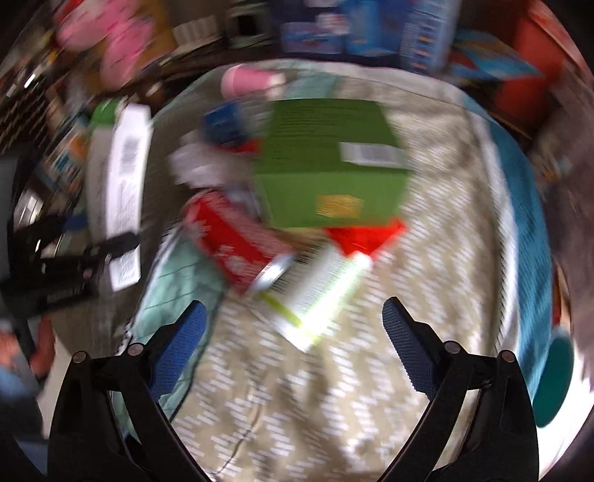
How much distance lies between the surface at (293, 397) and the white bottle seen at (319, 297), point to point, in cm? Around 8.9 centimetres
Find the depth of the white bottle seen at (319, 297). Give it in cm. Around 15.0 centimetres
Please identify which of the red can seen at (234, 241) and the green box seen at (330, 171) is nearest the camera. The green box
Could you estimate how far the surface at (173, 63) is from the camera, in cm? Around 60.6 centimetres
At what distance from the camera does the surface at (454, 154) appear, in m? Around 0.272 metres
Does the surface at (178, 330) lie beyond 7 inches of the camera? No
